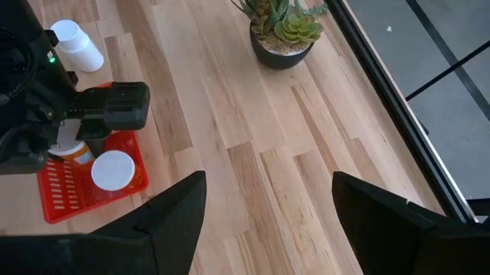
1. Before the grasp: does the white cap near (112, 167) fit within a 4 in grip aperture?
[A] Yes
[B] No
[A]
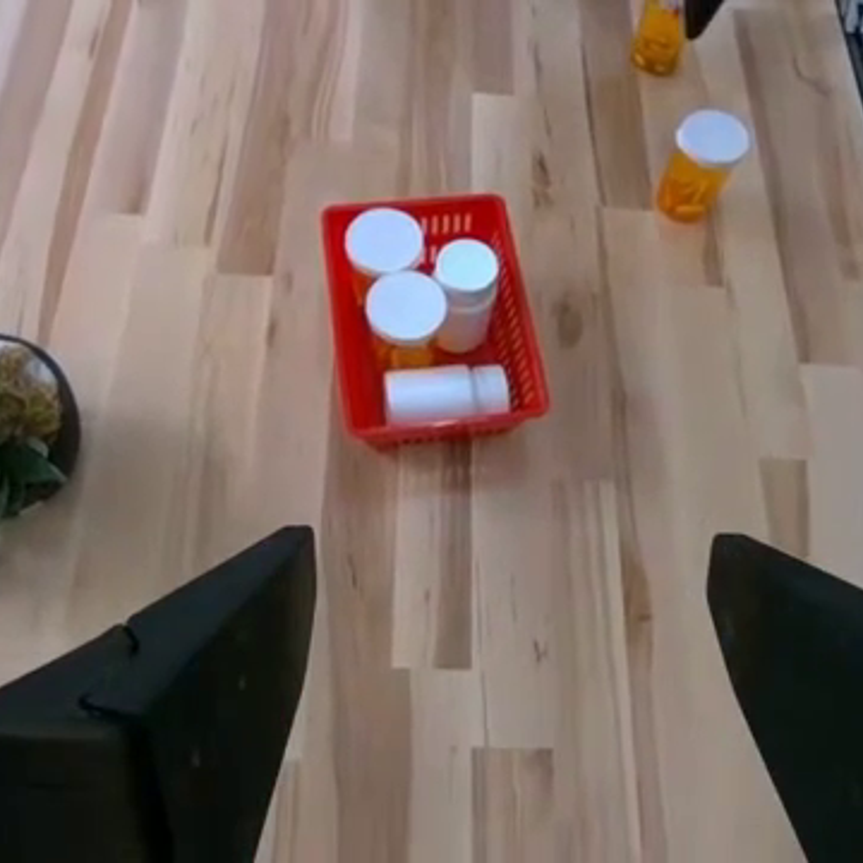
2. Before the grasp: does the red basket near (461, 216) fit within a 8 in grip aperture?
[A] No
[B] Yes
[B]
